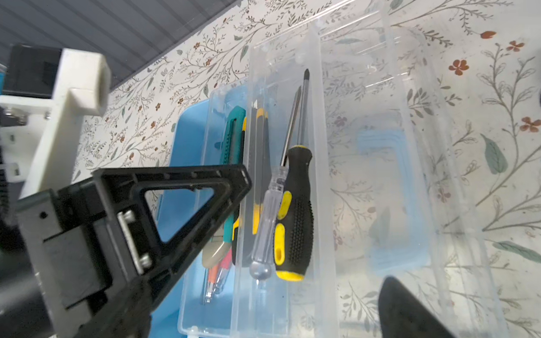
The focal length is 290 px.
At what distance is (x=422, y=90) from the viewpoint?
30.1cm

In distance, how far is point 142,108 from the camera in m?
0.634

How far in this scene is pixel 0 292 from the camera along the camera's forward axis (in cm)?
13.4

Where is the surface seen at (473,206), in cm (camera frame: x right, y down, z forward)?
(17.0, 2.8, 25.3)

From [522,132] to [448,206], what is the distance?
83mm

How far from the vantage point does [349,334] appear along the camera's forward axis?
279 mm

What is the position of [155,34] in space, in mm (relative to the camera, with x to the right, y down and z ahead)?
(-281, -308, 669)

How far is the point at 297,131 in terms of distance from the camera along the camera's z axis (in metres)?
0.235

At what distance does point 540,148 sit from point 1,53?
3.408 ft

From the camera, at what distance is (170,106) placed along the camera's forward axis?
571mm

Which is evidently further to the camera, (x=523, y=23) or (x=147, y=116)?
(x=147, y=116)

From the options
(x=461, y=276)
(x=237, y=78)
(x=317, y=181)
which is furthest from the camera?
(x=237, y=78)

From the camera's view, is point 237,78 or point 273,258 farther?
point 237,78

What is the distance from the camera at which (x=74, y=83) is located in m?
0.155

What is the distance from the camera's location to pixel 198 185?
6.52 inches

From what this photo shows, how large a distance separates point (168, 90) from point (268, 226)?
0.479 meters

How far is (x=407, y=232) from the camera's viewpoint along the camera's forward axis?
0.275m

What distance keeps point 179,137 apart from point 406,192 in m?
0.291

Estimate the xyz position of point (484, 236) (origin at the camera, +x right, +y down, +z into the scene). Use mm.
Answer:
(170, 48, 243)

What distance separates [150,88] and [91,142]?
0.737ft

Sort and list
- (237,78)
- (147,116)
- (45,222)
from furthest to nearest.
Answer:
(147,116) > (237,78) > (45,222)

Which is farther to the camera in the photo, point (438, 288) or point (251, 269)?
point (438, 288)

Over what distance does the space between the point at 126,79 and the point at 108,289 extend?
0.740m
